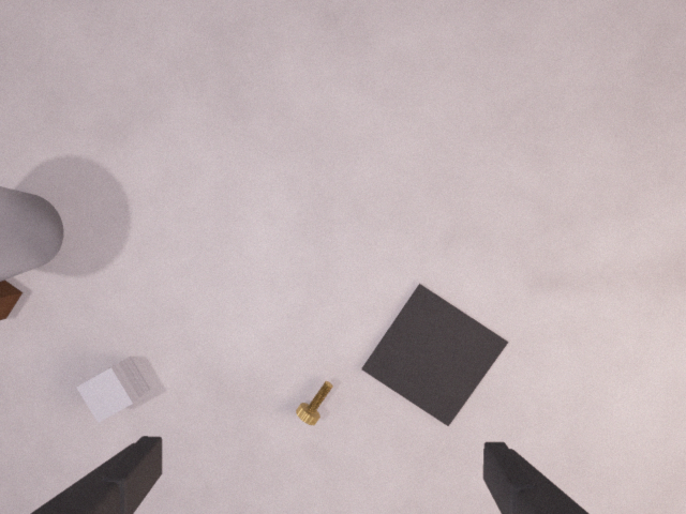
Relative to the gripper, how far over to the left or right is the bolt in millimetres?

left by 20 millimetres

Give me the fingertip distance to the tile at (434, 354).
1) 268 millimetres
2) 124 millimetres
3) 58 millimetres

1)

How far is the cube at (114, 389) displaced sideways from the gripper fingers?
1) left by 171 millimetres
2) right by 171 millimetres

1)

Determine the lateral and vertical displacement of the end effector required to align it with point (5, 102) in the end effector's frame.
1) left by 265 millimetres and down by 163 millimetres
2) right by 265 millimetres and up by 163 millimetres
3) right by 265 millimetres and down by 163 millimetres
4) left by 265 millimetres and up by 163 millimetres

4)

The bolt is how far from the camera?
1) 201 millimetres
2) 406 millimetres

2)

